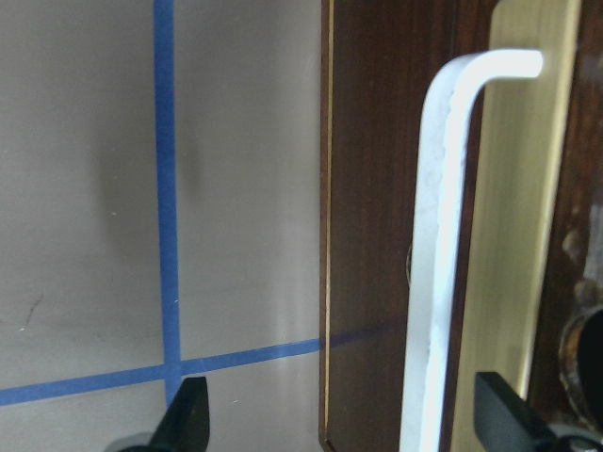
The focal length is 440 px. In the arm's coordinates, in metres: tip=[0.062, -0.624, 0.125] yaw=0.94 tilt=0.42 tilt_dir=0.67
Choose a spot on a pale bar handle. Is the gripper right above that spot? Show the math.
Pale bar handle: pixel (439, 254)
Where the gripper would land: (242, 276)
Gap right in the image ≈ 0.020 m
Gap up in the image ≈ 0.053 m
Image right, in the arm's axes = (cos(yaw), sin(yaw)) = (cos(0.94), sin(0.94)) = (0.590, 0.808)
Image up, in the arm's axes = (-sin(yaw), cos(yaw)) = (-0.808, 0.590)
Move = gap right × image right + gap up × image up = 0.020 × (0.590, 0.808) + 0.053 × (-0.808, 0.590) = (-0.031, 0.047) m
New position = tip + move = (0.062, -0.624) + (-0.031, 0.047) = (0.031, -0.577) m
Length of the move = √((-0.031)² + 0.047²) = 0.056 m
Lined up (within 0.02 m)? 0.056 ≥ 0.02, so no
